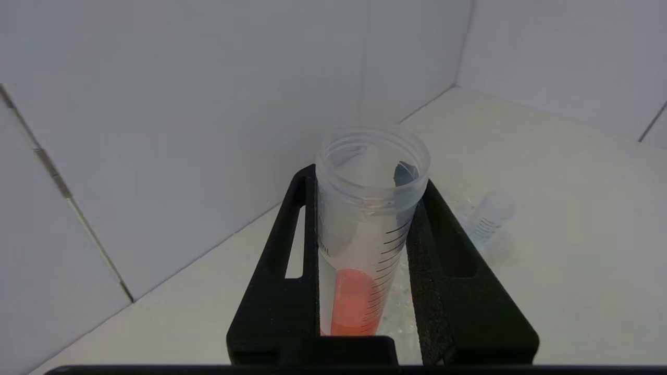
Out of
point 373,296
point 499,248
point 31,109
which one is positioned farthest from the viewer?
point 499,248

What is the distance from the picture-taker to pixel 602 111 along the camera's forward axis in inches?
26.12

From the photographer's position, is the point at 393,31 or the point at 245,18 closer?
the point at 245,18

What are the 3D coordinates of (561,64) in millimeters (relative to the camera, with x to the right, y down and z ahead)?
(466, -242, 669)

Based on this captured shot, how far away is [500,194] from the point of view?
521 mm

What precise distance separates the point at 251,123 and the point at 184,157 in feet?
0.284

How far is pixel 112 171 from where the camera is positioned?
287mm

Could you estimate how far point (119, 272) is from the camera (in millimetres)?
334

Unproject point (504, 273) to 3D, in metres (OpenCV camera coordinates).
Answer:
(0.213, 0.108, 0.407)

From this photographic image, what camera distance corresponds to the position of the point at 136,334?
1.112 feet

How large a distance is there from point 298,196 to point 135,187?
0.259 metres

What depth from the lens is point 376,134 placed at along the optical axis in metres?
0.119

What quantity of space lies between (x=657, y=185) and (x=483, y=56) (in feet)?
1.335

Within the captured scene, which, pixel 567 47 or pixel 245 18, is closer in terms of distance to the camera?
pixel 245 18

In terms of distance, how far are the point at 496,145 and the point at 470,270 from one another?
62.0 cm

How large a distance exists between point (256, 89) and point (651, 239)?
0.556 meters

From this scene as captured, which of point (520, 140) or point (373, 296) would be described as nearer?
point (373, 296)

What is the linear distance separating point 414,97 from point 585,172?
33.0 centimetres

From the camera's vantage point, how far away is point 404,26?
1.792 feet

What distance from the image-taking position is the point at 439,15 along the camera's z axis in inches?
24.48

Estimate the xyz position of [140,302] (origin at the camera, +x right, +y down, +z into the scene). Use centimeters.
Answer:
(-20.7, 12.9, 36.5)

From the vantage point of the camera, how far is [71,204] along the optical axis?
273 millimetres

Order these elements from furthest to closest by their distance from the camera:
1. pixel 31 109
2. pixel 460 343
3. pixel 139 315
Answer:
1. pixel 139 315
2. pixel 31 109
3. pixel 460 343
